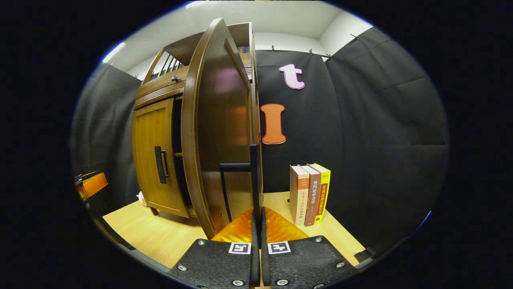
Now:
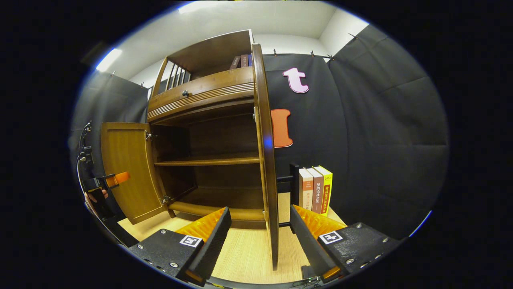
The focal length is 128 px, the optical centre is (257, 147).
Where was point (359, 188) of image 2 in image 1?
[354, 189]
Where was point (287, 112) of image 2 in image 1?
[282, 108]
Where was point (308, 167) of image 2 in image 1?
[302, 164]
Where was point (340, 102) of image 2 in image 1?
[337, 100]
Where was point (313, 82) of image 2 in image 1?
[309, 79]
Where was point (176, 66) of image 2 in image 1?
[171, 57]
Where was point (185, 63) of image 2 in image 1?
[181, 54]
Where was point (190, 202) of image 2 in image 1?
hidden
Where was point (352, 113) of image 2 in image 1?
[349, 111]
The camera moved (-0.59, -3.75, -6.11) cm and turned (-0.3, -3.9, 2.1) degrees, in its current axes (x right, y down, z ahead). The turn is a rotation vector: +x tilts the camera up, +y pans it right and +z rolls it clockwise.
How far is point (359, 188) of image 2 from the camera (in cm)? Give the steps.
Match in image 1: (354, 189)
Lens distortion: too large to triangulate
Depth ≈ 74.0 cm
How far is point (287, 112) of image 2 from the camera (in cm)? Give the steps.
Match in image 1: (282, 108)
Lens distortion: too large to triangulate
Depth ≈ 95.9 cm
